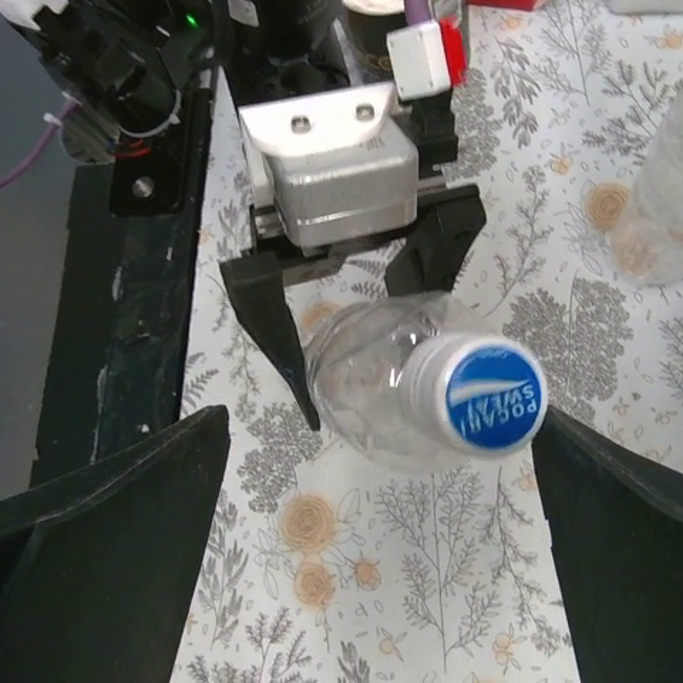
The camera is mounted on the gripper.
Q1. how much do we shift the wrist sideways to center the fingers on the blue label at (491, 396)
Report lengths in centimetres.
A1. Right by 2.7 centimetres

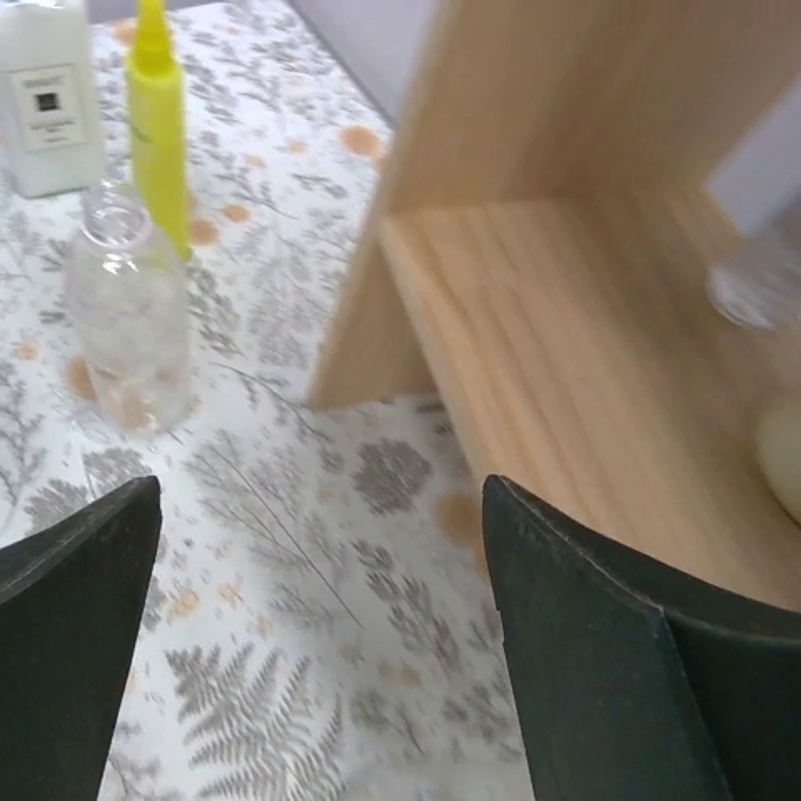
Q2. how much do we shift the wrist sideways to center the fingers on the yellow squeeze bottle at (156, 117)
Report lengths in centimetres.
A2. Left by 10.7 centimetres

